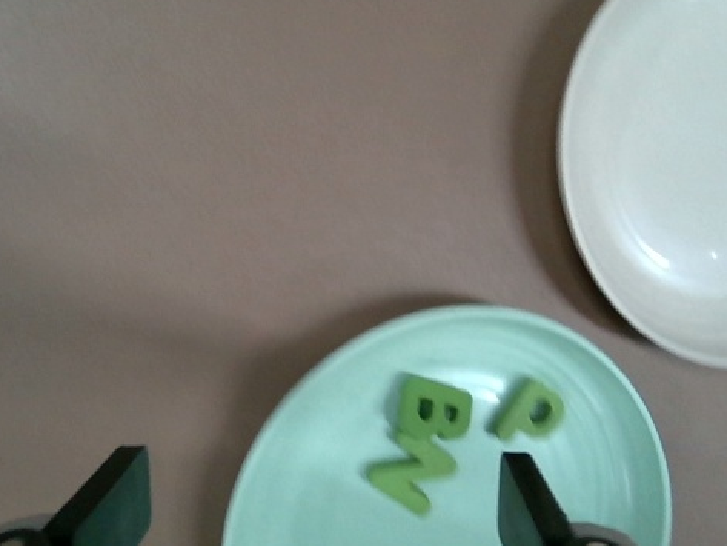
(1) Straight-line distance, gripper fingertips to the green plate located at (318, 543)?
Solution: roughly 0.105 metres
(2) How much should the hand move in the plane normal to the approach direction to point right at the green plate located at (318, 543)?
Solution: 0.008 metres to the left; 0.067 metres down
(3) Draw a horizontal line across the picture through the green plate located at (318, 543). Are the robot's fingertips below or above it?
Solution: above
